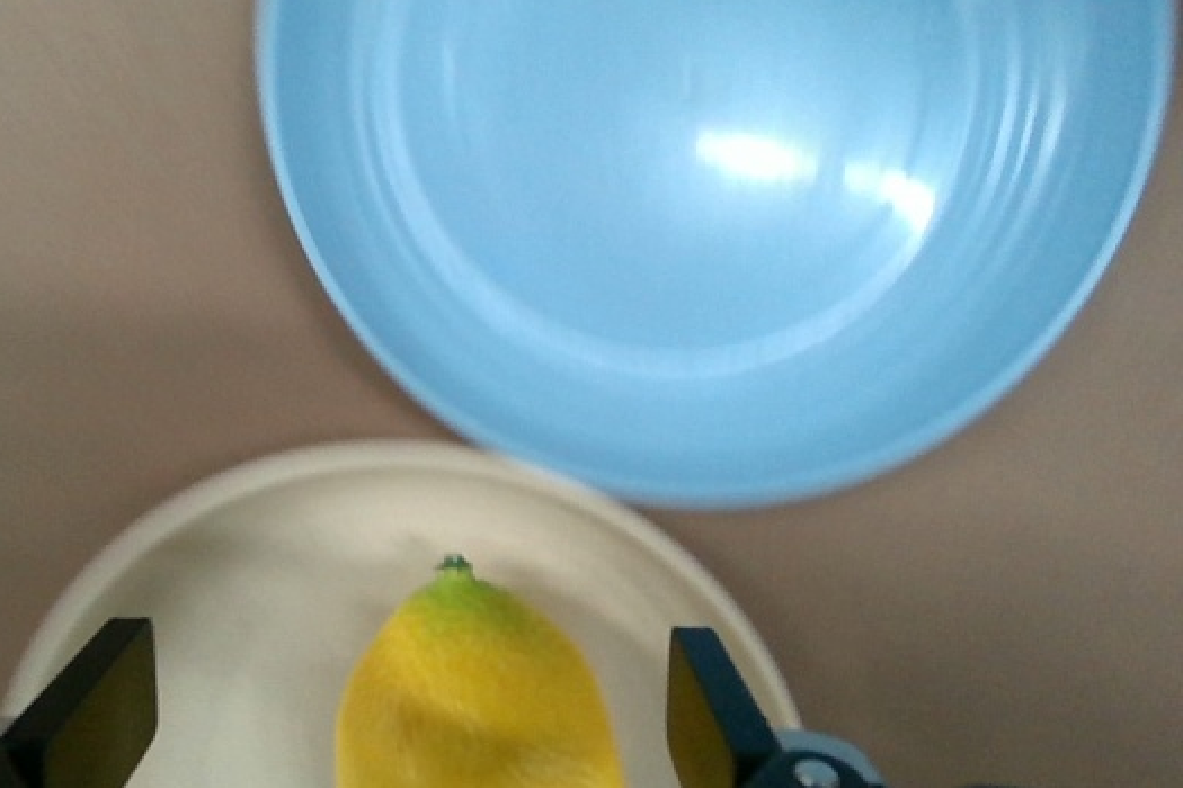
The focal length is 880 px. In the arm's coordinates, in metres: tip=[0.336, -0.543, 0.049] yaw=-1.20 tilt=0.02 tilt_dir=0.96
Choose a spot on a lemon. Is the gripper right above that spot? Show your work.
Lemon: at (481, 721)
Where the gripper would land: (424, 610)
Error right in the picture ~ 0.013 m
Error up in the picture ~ -0.017 m
Picture right, in the arm's axes = (cos(yaw), sin(yaw)) = (cos(-1.20), sin(-1.20)) = (0.362, -0.932)
Picture up, in the arm's axes = (-sin(yaw), cos(yaw)) = (0.932, 0.362)
Move = error right * picture right + error up * picture up = 0.013 * (0.362, -0.932) + (-0.017) * (0.932, 0.362) = (-0.011, -0.018) m
Goal = tip + move = (0.336, -0.543) + (-0.011, -0.018) = (0.325, -0.561) m
Length of the move = sqrt((-0.011)**2 + (-0.018)**2) = 0.021 m
Lined up (within 0.02 m)? 0.021 >= 0.02, so no
